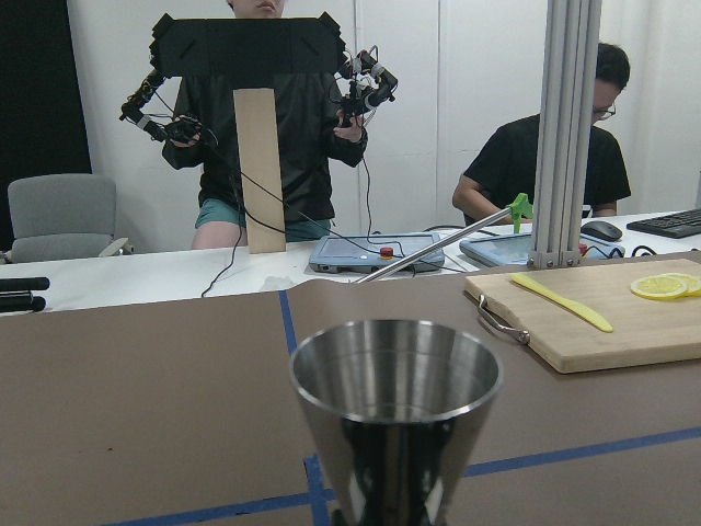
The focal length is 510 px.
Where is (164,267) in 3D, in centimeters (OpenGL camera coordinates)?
(-43.9, -0.5, -120.1)

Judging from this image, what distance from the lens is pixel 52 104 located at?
6.936 ft

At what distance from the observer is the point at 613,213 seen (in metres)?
1.844

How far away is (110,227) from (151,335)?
178.2cm

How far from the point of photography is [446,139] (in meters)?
2.647

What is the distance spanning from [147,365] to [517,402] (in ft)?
1.139

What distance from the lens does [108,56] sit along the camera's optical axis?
219.8 centimetres

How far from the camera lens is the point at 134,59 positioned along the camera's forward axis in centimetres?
222.2

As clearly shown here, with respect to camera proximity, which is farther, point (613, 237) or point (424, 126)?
point (424, 126)

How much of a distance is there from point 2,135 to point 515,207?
2.068 meters

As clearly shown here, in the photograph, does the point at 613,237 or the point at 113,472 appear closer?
the point at 113,472

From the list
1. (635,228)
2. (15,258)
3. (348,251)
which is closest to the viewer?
(348,251)

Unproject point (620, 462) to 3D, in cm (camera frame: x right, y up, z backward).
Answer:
(18.0, -13.2, -34.0)

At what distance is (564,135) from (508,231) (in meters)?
0.698

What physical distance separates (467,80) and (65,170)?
193.4 cm

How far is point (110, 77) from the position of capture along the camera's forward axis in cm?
222.3

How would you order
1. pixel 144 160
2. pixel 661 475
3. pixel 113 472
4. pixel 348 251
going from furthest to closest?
pixel 144 160, pixel 348 251, pixel 113 472, pixel 661 475

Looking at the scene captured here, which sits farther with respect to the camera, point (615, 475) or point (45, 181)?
point (45, 181)

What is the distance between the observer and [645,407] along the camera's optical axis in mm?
401

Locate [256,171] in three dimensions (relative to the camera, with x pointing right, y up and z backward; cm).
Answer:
(-22.9, 22.9, -123.6)

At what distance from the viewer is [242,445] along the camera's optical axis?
374 mm

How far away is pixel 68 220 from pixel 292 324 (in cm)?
192.5

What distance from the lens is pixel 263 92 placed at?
1.192 m
